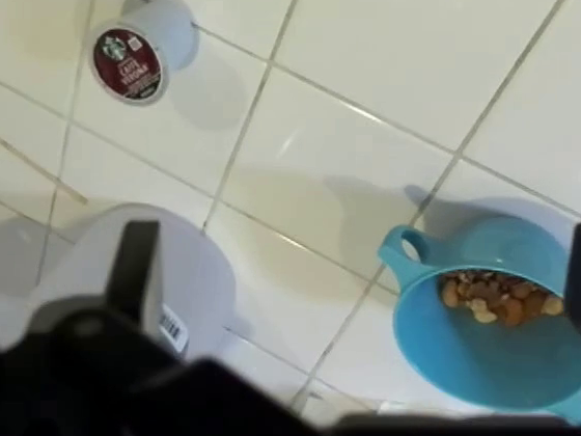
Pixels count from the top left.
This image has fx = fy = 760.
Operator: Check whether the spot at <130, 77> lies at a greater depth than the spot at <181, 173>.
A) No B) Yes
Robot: A)
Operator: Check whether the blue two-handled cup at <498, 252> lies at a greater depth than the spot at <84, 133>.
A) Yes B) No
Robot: B)
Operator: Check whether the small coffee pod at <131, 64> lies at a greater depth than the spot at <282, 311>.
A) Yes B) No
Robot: B)
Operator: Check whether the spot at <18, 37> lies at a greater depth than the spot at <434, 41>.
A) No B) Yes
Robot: B)
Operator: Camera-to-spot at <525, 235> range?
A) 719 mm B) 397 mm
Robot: B)
